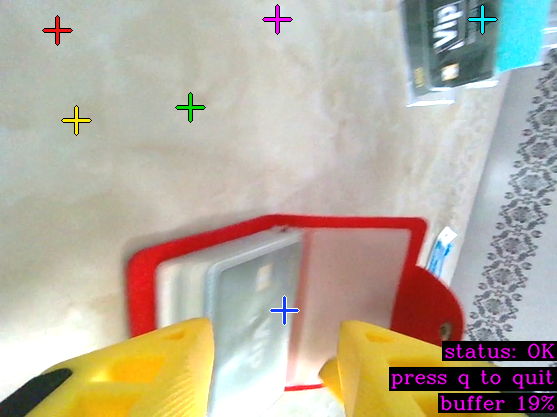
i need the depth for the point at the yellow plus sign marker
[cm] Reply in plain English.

The point at the yellow plus sign marker lies at roughly 9.2 centimetres from the camera.

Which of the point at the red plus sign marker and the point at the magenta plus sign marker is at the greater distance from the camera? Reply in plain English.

Of the pair the point at the red plus sign marker and the point at the magenta plus sign marker, the one farther out is the point at the magenta plus sign marker.

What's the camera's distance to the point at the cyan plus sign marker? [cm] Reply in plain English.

The point at the cyan plus sign marker sits 21.5 centimetres from the camera.

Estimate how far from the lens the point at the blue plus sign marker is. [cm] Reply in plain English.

The point at the blue plus sign marker appears at a camera distance of 16.9 centimetres.

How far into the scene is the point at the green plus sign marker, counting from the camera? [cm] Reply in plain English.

From the lens, the point at the green plus sign marker is about 11.8 centimetres away.

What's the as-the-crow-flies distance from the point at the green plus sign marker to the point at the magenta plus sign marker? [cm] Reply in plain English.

The Euclidean distance from the point at the green plus sign marker to the point at the magenta plus sign marker measures 5.6 centimetres.

